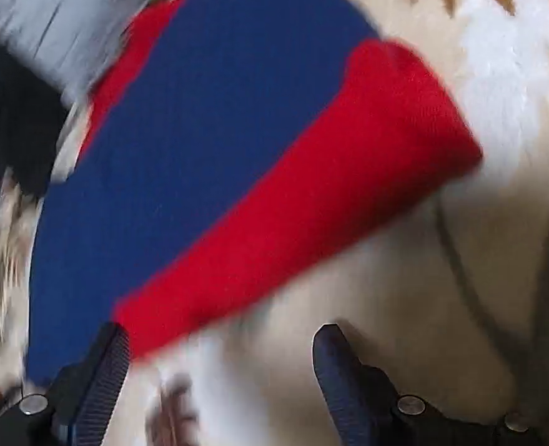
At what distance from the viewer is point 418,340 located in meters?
0.103

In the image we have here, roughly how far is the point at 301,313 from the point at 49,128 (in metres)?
0.559

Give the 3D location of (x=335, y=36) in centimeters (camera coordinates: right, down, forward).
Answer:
(2.7, -7.5, 14.3)

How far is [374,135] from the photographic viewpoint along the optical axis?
0.120 meters

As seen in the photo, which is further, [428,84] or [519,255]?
[428,84]

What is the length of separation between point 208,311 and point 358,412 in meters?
0.104

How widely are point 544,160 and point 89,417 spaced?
0.133 m

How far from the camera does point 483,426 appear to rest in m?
0.072

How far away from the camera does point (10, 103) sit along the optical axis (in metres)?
0.476

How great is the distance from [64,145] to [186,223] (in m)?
0.396

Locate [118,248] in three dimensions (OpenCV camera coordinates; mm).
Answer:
(-104, 18, 243)

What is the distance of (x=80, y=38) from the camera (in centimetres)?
31.1

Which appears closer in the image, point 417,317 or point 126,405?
point 417,317

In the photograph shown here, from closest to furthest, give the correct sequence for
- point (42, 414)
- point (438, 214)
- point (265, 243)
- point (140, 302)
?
point (42, 414), point (438, 214), point (265, 243), point (140, 302)

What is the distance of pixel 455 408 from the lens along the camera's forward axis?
0.286 feet

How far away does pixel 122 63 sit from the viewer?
0.330 metres

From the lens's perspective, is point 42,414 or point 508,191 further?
point 508,191

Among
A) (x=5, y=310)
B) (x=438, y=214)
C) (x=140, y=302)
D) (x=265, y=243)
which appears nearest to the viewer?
(x=438, y=214)

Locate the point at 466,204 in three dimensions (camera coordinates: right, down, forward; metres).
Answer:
(0.056, -0.005, 0.102)

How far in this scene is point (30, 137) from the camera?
51.0cm

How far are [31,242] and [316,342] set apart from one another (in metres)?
0.632

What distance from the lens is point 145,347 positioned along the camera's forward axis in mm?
202
